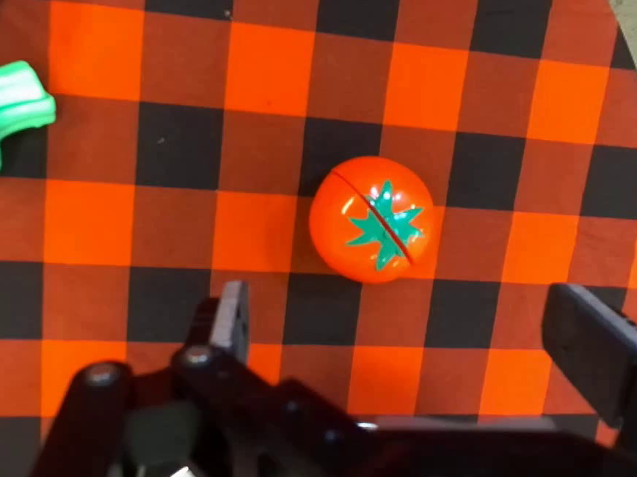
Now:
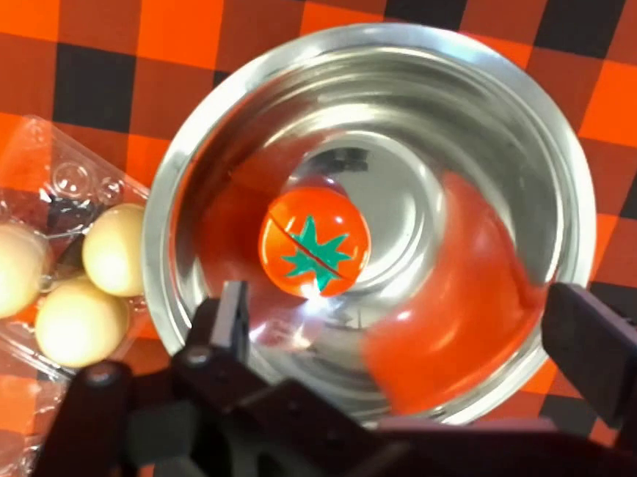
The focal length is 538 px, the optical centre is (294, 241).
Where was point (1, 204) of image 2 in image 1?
out of view
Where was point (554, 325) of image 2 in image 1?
on the gripper
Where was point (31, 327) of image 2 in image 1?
out of view
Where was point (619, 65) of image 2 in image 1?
[502, 349]
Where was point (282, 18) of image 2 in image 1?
hidden
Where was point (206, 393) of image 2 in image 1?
on the gripper
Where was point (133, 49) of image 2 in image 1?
[36, 407]
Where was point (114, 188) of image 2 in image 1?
out of view
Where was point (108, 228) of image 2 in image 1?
out of view
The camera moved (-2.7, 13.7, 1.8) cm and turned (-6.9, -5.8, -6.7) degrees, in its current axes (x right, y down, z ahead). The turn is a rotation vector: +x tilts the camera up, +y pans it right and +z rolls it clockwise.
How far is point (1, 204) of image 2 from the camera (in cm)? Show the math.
Match in image 1: out of view, so can't triangulate
Depth ≈ 29.7 cm
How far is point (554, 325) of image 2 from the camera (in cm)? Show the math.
Match in image 1: it moves with the camera, so can't triangulate
Depth ≈ 15.6 cm
